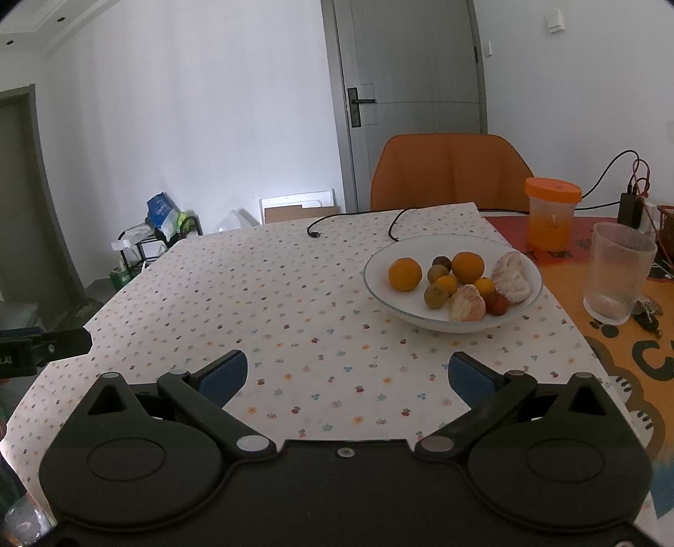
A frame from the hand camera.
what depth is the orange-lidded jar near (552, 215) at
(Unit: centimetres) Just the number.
41.4
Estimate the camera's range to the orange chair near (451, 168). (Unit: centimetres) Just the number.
81.6
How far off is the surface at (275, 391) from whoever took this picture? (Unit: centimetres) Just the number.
26.4
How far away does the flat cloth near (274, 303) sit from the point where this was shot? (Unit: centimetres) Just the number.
39.9
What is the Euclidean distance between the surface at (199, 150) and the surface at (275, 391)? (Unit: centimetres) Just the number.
193.2
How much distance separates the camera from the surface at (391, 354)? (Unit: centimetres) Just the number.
29.2
